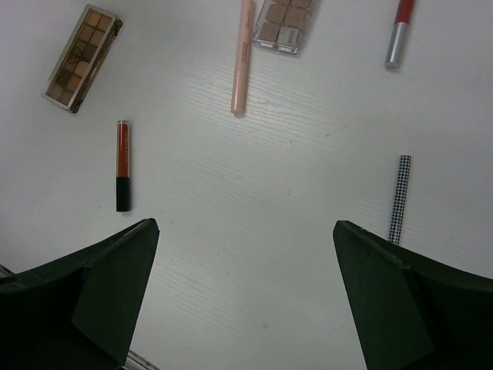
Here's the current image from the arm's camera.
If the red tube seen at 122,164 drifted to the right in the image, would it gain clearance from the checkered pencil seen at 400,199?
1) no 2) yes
1) no
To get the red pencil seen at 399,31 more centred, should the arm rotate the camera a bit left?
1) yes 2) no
2) no
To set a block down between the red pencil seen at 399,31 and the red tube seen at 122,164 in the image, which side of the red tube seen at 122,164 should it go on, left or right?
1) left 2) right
2) right
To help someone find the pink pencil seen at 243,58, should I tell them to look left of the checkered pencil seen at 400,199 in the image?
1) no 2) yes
2) yes
